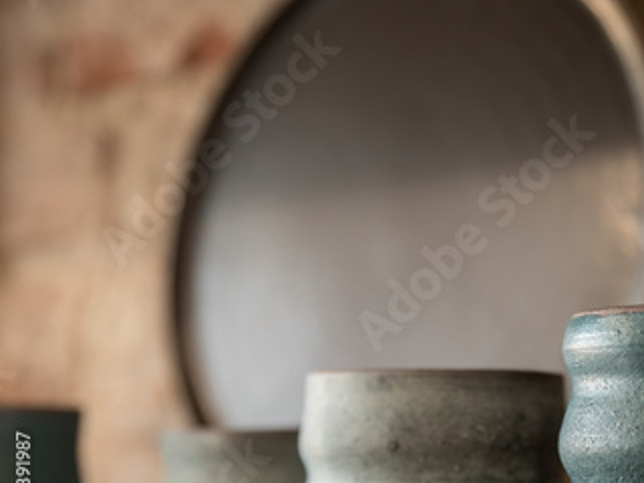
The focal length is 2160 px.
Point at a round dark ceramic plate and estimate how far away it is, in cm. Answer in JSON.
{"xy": [421, 176], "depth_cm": 94.1}
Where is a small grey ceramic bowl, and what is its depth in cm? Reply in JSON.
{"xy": [431, 477], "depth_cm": 72.5}
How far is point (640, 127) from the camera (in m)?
0.868
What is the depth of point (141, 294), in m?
1.059
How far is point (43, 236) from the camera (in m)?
1.110
